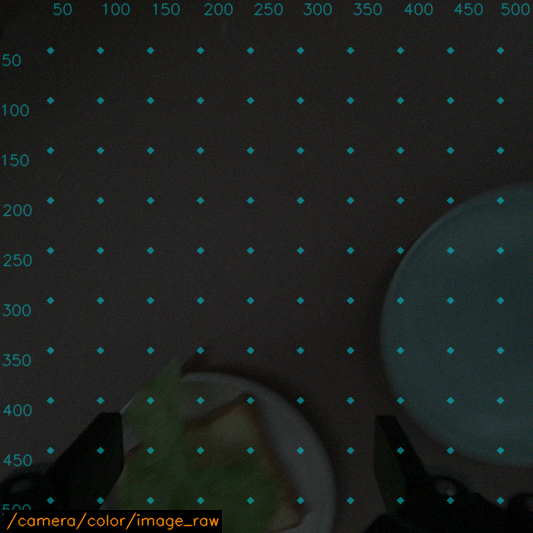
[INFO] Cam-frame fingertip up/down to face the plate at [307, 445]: Down.
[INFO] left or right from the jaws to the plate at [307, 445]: Right.
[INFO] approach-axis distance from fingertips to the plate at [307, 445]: 17.0 cm.
